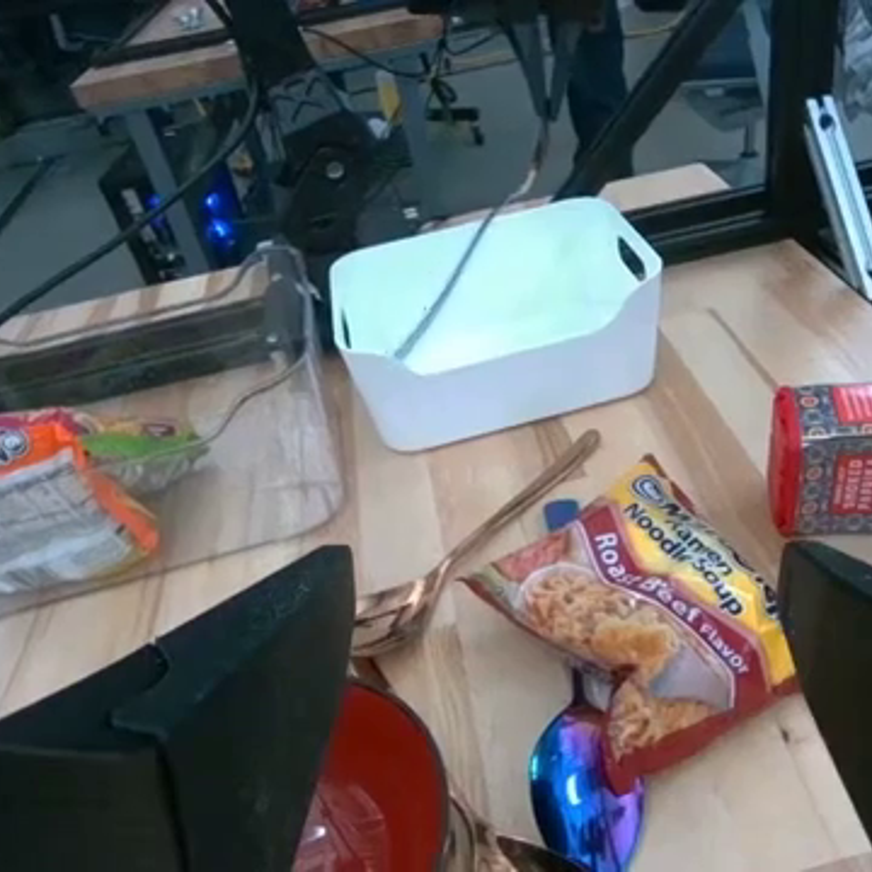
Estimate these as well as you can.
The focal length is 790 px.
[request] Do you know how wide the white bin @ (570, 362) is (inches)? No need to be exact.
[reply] Close to 7 in.
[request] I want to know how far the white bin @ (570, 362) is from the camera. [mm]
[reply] It's roughly 470 mm from the lens.
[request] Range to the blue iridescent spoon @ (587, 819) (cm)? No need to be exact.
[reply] Somewhere near 29 cm.
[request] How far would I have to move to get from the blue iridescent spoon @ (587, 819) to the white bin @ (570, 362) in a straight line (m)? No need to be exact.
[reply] Close to 0.26 m.
